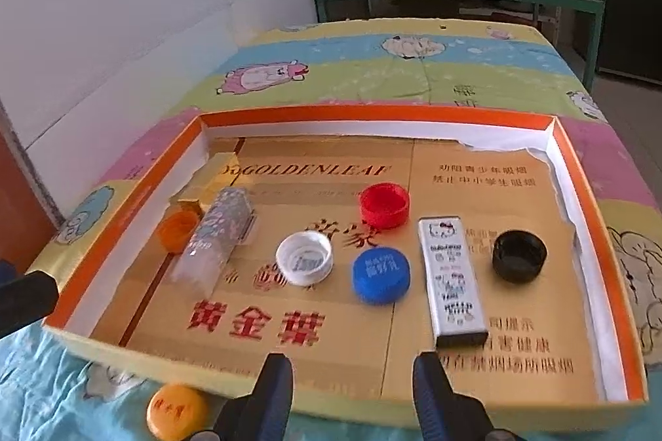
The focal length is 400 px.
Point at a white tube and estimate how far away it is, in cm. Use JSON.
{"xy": [451, 290], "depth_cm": 19.3}
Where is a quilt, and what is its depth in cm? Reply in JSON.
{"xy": [425, 64], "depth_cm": 43.8}
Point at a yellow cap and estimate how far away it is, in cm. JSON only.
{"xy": [176, 411], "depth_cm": 16.3}
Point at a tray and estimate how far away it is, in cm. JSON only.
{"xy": [615, 299], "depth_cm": 16.3}
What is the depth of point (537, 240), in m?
0.208
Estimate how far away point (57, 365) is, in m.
0.193
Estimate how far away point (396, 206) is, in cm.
24.7
